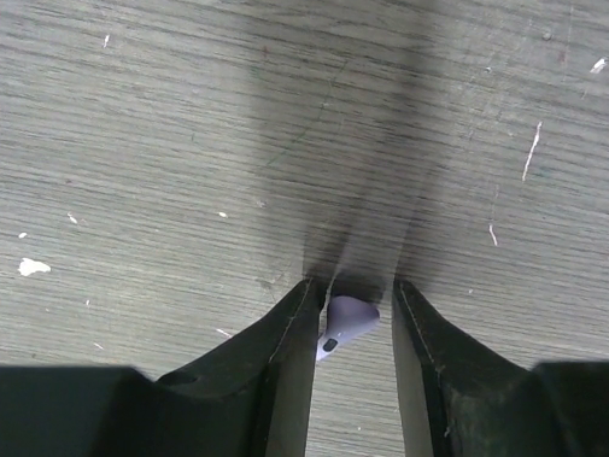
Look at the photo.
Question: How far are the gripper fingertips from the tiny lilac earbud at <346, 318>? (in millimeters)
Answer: 9 millimetres.

